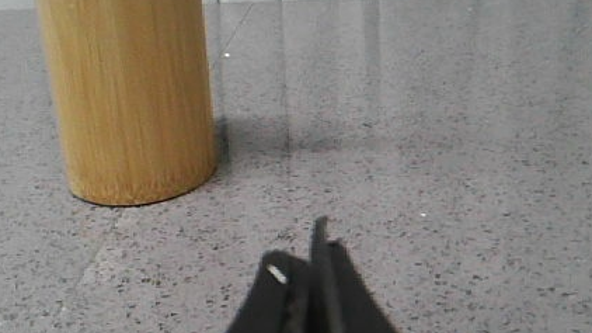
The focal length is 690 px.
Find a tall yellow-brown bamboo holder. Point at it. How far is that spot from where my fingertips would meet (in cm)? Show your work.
Where the fingertips would meet: pixel (310, 301), depth ~ 11.7 cm
Tall yellow-brown bamboo holder: pixel (125, 65), depth ~ 32.2 cm
Forward = object depth - fingertip depth = 32.2 - 11.7 = 20.5 cm
Right of the fingertips ~ -8.1 cm
Down from the fingertips ~ -5.3 cm
Distance = sqrt(forward**2 + right**2 + down**2) = sqrt(20.5**2 + (-8.1)**2 + (-5.3)**2) = 22.7 cm
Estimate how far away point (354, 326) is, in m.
0.086
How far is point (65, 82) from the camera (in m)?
0.333
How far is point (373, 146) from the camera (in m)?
0.403
